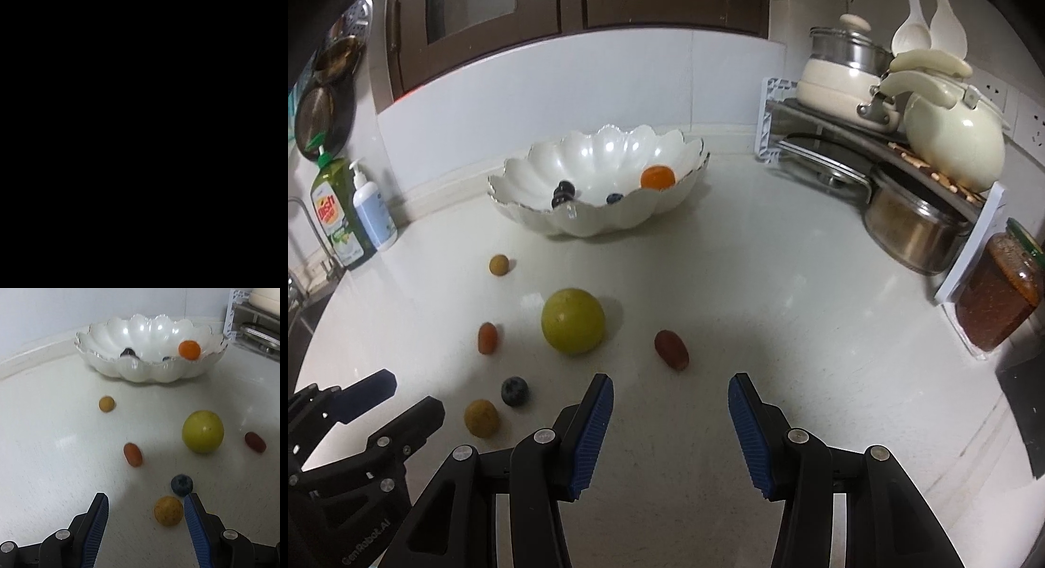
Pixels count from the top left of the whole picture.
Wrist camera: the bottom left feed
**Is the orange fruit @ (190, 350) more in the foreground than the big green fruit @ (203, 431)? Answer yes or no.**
no

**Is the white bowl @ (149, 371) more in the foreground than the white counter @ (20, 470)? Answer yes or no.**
no

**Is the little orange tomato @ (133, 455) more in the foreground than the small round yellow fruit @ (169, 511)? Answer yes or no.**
no

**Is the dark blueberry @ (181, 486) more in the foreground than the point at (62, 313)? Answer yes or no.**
yes

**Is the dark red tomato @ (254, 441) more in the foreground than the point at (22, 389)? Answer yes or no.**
yes

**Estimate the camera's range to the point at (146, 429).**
24.7 cm

